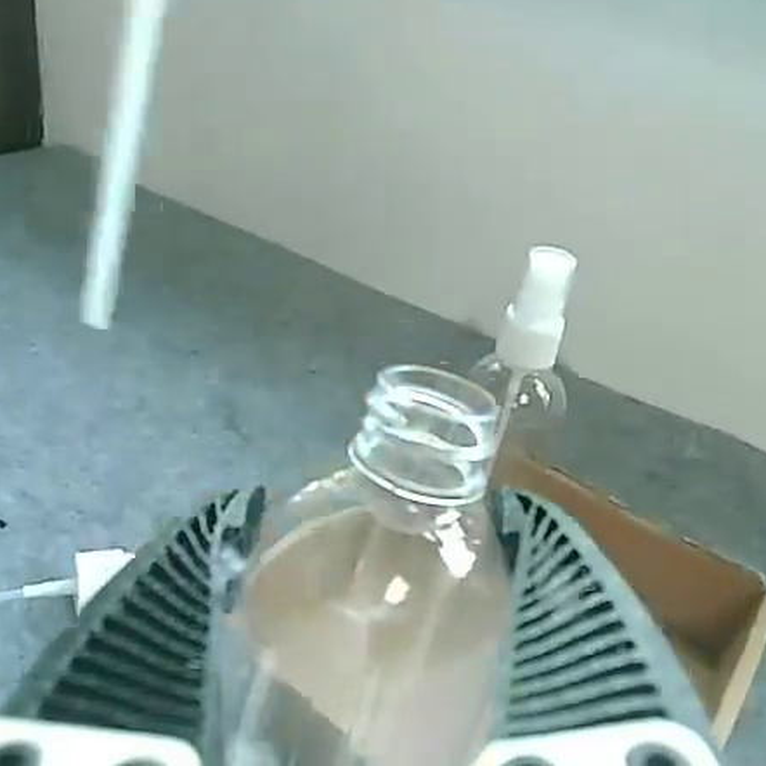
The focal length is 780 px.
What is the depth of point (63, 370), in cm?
41.9
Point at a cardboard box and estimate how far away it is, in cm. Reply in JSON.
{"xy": [718, 609], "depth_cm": 30.8}
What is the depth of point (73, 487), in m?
0.344
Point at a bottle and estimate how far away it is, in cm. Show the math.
Pixel: (520, 376)
Edges: (514, 448), (527, 268)
Apparent size = sqrt((527 - 514)**2 + (448 - 268)**2) = 180 px
Physical size ~ 7.0 cm
Depth = focal length * physical size / apparent size = 780 * 7.0 / 180 = 30.3 cm
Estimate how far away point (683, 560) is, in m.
0.312
